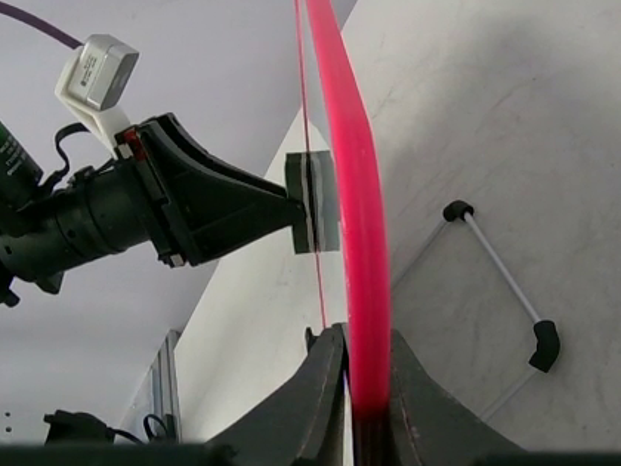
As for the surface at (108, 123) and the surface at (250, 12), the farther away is the surface at (250, 12).
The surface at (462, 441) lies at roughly 74 millimeters from the camera.
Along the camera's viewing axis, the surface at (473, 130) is 420 millimeters out.
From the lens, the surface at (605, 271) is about 266 millimeters away.
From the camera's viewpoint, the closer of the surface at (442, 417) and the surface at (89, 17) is the surface at (442, 417).
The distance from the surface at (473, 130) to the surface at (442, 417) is 367 millimeters.
